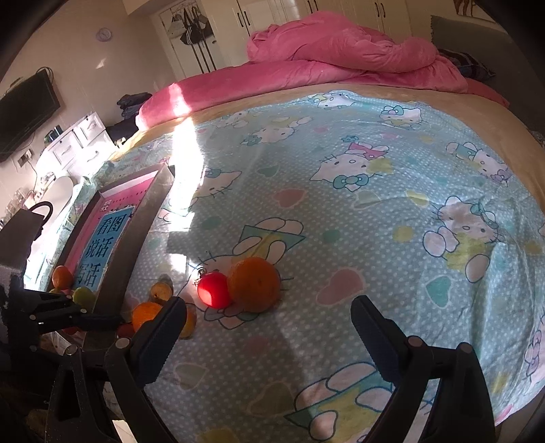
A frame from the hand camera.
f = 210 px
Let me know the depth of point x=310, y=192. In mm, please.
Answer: 224 mm.
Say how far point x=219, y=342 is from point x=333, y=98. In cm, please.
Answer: 48.9 cm.
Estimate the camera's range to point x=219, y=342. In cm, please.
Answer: 14.9 cm.
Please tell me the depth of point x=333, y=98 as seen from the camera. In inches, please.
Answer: 14.7 in.
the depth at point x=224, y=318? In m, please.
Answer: 0.164 m.
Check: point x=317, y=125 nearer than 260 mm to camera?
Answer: Nope.
